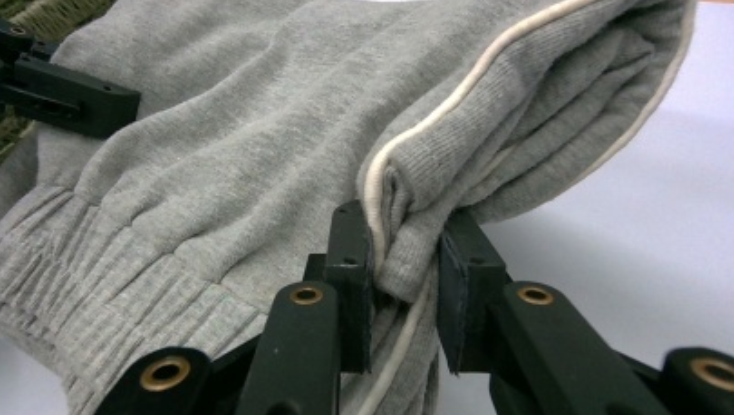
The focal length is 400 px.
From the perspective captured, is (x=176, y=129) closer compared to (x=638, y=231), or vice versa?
(x=176, y=129)

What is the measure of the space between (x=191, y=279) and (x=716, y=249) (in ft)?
0.694

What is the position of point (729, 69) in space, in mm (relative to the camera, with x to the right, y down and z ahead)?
(207, -79, 226)

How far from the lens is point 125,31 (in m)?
0.166

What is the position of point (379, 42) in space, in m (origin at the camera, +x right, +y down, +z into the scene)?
(0.004, -0.051, 0.121)

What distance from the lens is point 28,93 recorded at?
137 millimetres

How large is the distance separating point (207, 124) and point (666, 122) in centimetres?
23.6

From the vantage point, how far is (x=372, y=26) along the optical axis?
13.3 cm

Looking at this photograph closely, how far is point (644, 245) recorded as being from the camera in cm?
18.2

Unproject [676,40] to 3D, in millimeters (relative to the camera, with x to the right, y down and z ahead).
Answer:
(67, -36, 85)

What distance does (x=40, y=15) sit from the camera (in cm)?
23.9

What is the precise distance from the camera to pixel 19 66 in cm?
13.1

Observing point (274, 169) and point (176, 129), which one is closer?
point (274, 169)

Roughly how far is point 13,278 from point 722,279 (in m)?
0.260

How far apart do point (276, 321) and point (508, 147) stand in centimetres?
6.2

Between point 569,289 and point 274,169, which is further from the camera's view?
point 569,289

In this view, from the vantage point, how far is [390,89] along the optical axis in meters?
0.096

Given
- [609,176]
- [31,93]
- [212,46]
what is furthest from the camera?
[609,176]

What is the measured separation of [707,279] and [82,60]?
0.916 feet

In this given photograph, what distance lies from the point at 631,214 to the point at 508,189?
0.454ft

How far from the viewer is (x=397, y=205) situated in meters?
0.081

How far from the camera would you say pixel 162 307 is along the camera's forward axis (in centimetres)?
9.4

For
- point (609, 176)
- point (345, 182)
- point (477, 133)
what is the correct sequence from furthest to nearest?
point (609, 176), point (345, 182), point (477, 133)
